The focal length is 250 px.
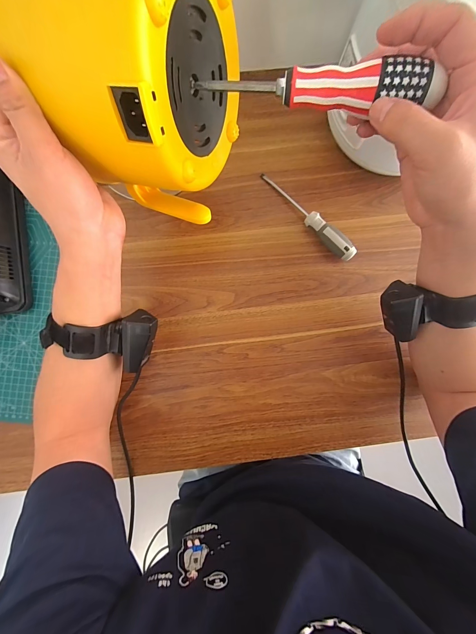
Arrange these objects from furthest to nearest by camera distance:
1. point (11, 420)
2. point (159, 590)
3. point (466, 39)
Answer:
point (11, 420) → point (159, 590) → point (466, 39)

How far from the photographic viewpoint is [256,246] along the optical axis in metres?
0.388

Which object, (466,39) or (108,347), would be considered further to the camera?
(108,347)

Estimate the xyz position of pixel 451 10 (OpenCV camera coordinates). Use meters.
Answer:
(0.132, -0.191, 0.157)

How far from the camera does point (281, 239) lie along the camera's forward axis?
390 millimetres

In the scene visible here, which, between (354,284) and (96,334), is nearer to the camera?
(96,334)

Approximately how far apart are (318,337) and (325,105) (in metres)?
0.275

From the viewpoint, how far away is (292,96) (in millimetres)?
197

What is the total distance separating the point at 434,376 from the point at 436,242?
16.8 cm

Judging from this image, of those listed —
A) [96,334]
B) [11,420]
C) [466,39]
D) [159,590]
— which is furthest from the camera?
[11,420]

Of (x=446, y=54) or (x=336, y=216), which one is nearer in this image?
(x=446, y=54)

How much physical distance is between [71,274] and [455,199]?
0.317m

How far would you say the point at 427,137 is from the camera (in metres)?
0.167

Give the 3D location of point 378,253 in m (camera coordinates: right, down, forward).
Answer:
(0.222, -0.101, 0.399)

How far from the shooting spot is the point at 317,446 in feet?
1.227

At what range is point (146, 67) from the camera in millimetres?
155

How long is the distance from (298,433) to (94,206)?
0.374m

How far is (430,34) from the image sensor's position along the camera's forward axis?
6.59 inches

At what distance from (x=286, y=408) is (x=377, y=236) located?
30.2 centimetres

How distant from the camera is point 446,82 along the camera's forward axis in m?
0.179

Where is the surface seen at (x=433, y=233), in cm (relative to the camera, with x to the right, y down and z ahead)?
(17.4, -7.4, 22.5)

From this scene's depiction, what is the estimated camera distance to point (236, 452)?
1.215 feet

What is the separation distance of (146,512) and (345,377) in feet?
1.909
